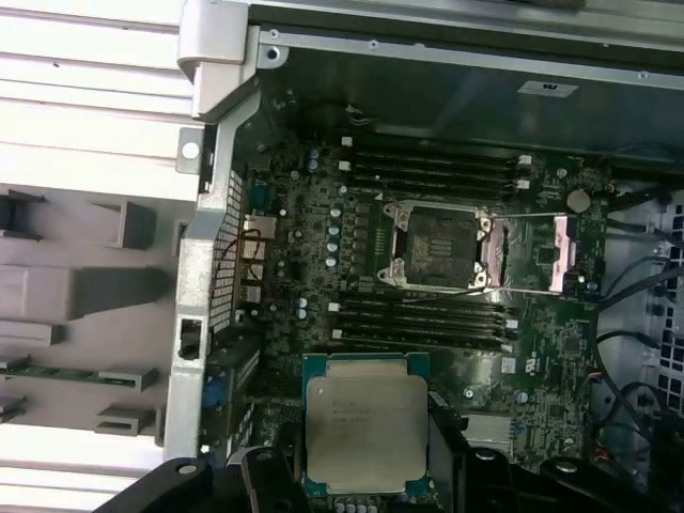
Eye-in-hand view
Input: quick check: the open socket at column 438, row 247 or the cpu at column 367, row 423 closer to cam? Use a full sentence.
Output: Depth-wise, of the open socket at column 438, row 247 and the cpu at column 367, row 423, the nearer is the cpu.
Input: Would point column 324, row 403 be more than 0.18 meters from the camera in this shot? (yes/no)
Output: no
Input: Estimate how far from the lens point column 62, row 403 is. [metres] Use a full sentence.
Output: Judging by eye, point column 62, row 403 is 0.363 meters from the camera.
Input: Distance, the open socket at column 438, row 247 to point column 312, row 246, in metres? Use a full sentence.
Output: The direct distance between the open socket at column 438, row 247 and point column 312, row 246 works out to 0.108 meters.
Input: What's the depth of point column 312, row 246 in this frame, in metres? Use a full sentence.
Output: Judging by eye, point column 312, row 246 is 0.362 meters from the camera.
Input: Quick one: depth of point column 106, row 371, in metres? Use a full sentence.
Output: The estimated depth of point column 106, row 371 from the camera is 0.349 meters.
